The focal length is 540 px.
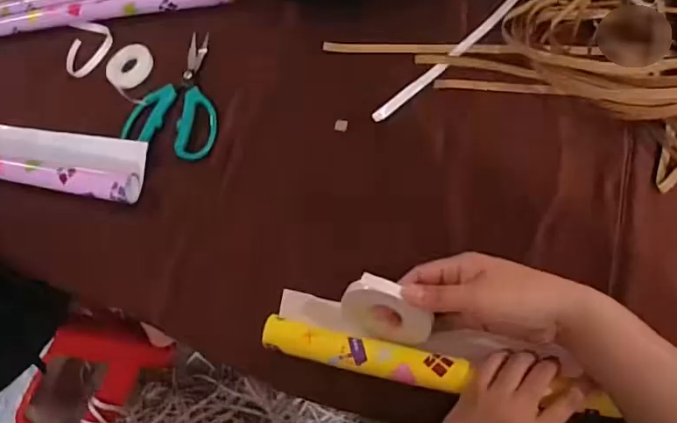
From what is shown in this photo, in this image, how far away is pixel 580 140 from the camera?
1.536 ft

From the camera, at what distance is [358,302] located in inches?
16.11

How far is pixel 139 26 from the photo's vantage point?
59.6 centimetres

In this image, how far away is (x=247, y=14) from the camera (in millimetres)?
578

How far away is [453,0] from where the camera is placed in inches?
21.28

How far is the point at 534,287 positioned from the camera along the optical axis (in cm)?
35.0

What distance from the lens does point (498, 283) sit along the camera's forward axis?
35.5 cm

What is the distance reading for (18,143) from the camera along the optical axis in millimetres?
549

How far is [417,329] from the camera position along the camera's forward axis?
402 millimetres
